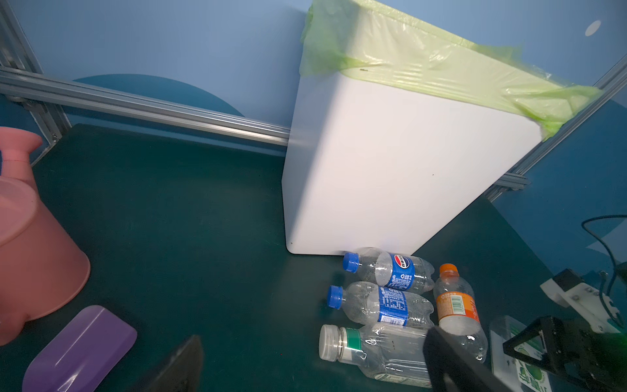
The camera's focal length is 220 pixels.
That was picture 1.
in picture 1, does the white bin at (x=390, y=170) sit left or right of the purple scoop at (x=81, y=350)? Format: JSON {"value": "right"}
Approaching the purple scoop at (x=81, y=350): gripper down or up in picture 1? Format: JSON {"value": "down"}
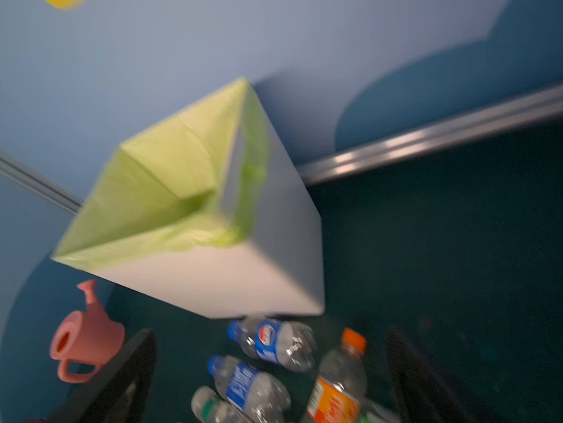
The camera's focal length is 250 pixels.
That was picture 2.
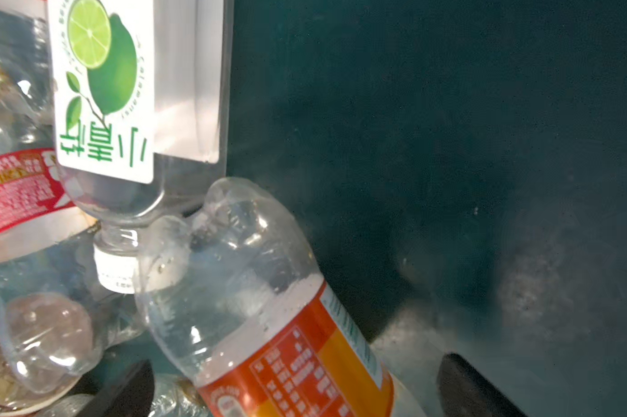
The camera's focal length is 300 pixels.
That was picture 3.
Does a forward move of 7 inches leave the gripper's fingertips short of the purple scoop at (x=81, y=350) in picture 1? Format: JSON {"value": false}
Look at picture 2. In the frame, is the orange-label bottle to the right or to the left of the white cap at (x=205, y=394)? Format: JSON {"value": "right"}
